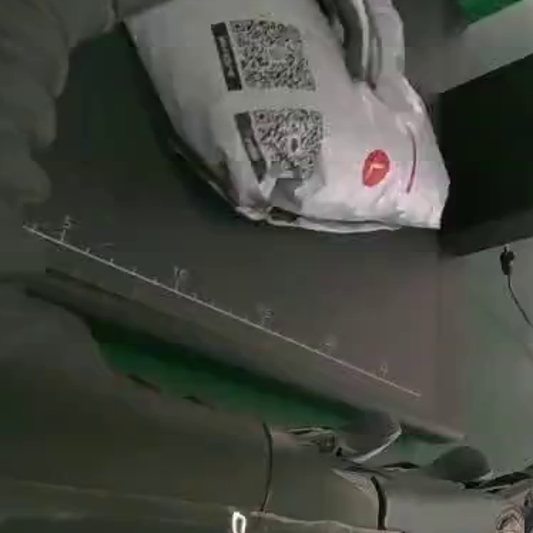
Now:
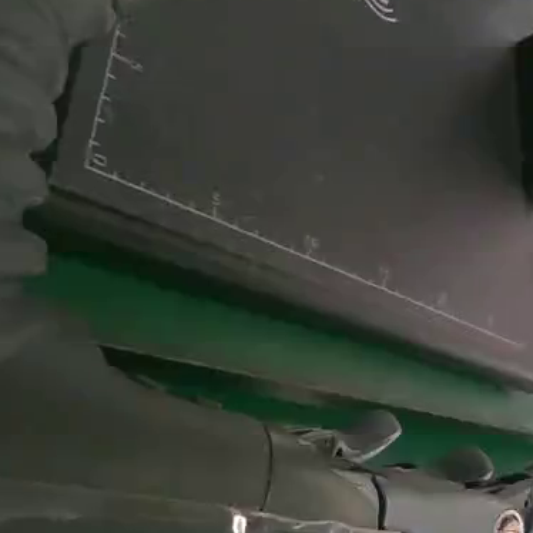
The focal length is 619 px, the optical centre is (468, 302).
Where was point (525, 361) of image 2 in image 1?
[423, 412]
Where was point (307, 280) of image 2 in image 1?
[168, 317]
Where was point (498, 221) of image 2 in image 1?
[405, 268]
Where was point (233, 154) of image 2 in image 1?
[91, 181]
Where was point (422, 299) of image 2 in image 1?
[307, 344]
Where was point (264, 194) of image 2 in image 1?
[125, 224]
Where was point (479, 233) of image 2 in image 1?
[382, 278]
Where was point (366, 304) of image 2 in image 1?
[239, 345]
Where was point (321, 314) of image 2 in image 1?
[185, 353]
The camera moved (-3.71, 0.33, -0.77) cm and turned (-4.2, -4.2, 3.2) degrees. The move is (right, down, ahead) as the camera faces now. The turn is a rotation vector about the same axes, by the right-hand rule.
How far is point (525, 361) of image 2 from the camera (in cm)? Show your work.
In image 1: (423, 412)
Lens distortion: small
Without the rotation = (423, 412) rotated by (4.2, 4.2, -3.2) degrees = (474, 367)
Shift in x = 474 - 525 = -51 px
Pixels from centre = 474 - 468 = 6 px
Depth = (focal length * move right - pixels from centre * move ahead) / shift = (619 * (-3.71) - 6 * (-0.77)) / (-51) = (-2296.49 - (-4.62)) / (-51) = -2291.87 / (-51) = 44.9 cm
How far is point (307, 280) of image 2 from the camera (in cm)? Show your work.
In image 1: (168, 317)
Lens distortion: small
Without the rotation = (168, 317) rotated by (4.2, 4.2, -3.2) degrees = (222, 287)
Shift in x = 222 - 307 = -85 px
Pixels from centre = 222 - 468 = -246 px
Depth = (focal length * move right - pixels from centre * move ahead) / shift = (619 * (-3.71) - (-246) * (-0.77)) / (-85) = (-2296.49 - 189.42) / (-85) = -2485.91 / (-85) = 29.2 cm
